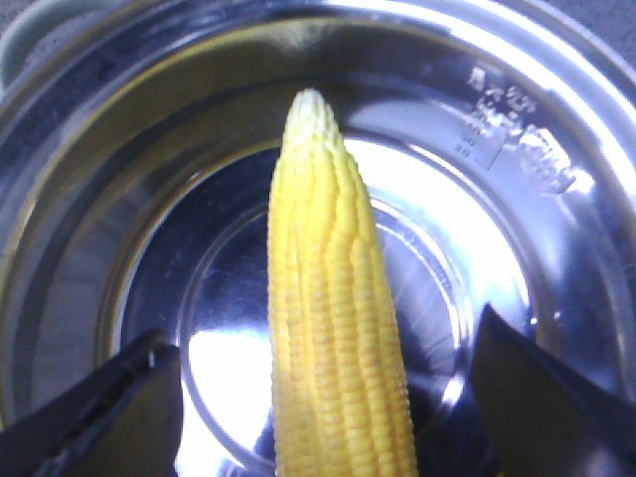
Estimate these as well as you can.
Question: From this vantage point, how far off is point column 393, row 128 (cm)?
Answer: 22.1 centimetres

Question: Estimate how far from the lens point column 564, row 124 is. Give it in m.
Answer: 0.166 metres

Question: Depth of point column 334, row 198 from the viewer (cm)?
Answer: 15.9 centimetres

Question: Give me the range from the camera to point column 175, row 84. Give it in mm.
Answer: 188 millimetres

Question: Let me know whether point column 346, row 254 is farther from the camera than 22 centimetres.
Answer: no

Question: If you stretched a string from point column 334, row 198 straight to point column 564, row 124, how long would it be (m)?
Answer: 0.082 metres

